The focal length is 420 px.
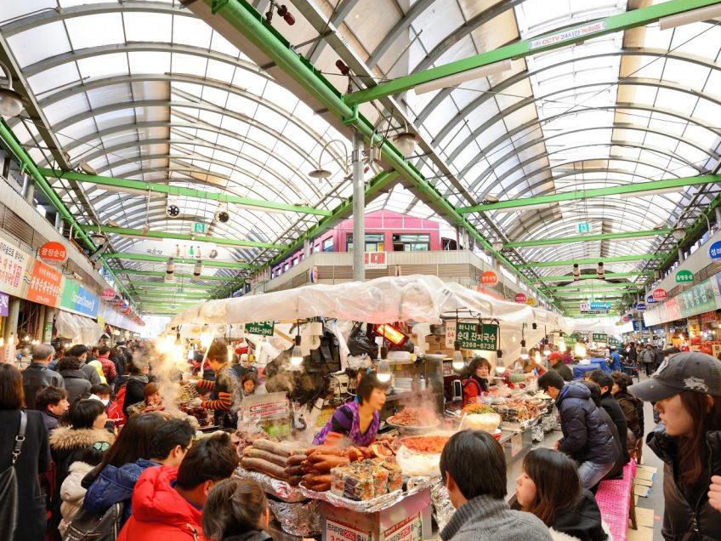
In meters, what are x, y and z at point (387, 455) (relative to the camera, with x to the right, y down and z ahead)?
(0.30, 2.02, 4.61)

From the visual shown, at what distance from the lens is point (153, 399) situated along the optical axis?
715 centimetres

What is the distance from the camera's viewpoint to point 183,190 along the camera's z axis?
14.5 meters

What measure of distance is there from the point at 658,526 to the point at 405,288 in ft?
15.1

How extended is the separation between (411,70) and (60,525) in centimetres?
1007

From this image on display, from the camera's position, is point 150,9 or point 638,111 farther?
point 638,111

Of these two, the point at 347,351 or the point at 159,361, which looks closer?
the point at 347,351

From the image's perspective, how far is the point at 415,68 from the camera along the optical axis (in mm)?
9926

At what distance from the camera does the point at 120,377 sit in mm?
9513

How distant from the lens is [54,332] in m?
16.9

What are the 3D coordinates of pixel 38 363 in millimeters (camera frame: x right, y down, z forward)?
(-4416, 1283, 6053)

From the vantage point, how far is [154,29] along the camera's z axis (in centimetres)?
998

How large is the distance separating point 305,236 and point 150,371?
11298mm

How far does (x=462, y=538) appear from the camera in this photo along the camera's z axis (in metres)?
1.65

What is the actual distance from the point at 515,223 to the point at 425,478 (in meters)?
22.0

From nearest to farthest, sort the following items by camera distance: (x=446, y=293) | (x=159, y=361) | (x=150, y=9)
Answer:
(x=446, y=293), (x=150, y=9), (x=159, y=361)

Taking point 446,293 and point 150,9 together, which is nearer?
point 446,293

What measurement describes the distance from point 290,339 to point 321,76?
514 cm

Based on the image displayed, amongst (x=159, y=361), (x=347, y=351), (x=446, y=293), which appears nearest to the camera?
(x=446, y=293)

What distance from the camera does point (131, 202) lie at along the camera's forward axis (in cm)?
2204

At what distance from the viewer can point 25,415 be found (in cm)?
329

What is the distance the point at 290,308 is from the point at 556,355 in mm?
15759

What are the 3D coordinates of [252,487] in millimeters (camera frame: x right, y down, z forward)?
(-494, 996, 1961)
